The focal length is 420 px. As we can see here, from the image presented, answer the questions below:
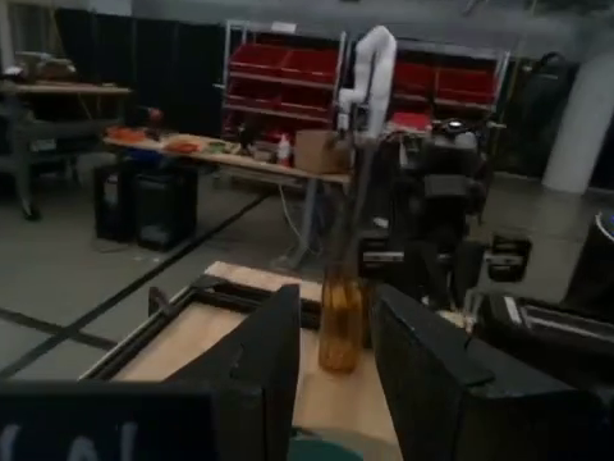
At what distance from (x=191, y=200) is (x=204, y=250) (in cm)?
39.1

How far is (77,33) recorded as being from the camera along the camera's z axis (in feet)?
14.88

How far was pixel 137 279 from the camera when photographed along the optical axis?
2.53 m

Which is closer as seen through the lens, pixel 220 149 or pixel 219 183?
pixel 220 149

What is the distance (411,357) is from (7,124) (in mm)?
4103

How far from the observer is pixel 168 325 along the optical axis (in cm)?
70.1

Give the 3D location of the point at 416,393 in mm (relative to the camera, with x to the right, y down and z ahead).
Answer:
(20, 30, 76)

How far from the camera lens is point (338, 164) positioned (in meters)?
2.71

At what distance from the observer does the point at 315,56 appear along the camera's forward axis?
4.10 metres

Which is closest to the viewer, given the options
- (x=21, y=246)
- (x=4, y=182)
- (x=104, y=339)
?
(x=104, y=339)

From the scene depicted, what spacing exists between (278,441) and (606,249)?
4.239 ft

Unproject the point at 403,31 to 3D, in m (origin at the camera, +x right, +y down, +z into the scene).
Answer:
(1.082, -2.229, 4.642)

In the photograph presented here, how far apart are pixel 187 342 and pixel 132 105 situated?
365.3 cm

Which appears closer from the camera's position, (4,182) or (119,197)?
(119,197)

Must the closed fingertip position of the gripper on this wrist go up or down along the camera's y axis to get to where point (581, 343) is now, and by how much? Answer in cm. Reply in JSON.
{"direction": "down", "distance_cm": 12.0}

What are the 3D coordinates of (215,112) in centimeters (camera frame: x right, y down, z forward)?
(-97.5, -126.1, 441.6)

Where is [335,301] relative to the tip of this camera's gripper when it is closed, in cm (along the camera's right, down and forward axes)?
(3.3, 8.4, 49.9)

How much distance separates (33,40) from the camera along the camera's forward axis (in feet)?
14.43

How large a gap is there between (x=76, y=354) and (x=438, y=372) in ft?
6.99

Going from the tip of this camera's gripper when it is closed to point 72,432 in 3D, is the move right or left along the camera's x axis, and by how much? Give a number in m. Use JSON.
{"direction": "left", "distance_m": 0.029}

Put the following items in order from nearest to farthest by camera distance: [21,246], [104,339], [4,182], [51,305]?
[104,339], [51,305], [21,246], [4,182]

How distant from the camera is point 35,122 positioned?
3127 mm

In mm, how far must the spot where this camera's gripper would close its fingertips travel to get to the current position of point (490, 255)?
396

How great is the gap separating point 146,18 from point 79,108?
162.2 centimetres

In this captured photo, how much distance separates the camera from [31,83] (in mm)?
3031

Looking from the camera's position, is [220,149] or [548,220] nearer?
[220,149]

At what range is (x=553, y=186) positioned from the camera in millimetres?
5206
